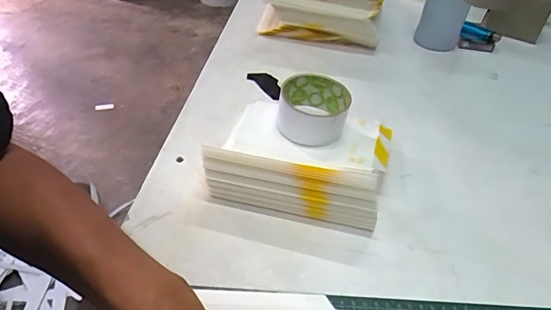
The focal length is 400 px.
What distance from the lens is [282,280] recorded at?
14.22 inches

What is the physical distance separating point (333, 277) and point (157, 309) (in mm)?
171

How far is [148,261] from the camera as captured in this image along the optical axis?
0.304 m

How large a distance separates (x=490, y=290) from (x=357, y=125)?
0.784 feet

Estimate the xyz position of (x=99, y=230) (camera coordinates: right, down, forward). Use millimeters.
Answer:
(-136, 58, 310)

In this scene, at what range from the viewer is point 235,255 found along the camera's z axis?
38.1cm

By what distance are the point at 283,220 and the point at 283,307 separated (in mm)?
99

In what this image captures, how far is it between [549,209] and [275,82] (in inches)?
15.56

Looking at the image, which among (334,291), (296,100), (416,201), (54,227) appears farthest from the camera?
(296,100)

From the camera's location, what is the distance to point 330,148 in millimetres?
469

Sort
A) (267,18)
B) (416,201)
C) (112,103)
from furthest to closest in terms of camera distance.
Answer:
(112,103) > (267,18) > (416,201)

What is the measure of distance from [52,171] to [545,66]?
842mm

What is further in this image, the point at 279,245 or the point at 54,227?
the point at 279,245

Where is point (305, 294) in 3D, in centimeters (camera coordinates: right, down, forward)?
(2.6, 12.1, 34.9)

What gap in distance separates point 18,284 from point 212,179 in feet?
3.081

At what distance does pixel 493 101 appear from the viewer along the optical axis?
0.647 m

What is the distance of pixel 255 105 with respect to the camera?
1.822ft

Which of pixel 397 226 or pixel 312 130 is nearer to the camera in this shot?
pixel 397 226

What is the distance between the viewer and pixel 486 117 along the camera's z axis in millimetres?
596

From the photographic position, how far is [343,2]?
0.699 m

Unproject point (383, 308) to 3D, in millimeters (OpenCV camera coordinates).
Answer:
(93, 132, 349)

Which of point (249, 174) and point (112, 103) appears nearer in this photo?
point (249, 174)

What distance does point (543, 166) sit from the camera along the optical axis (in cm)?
50.6
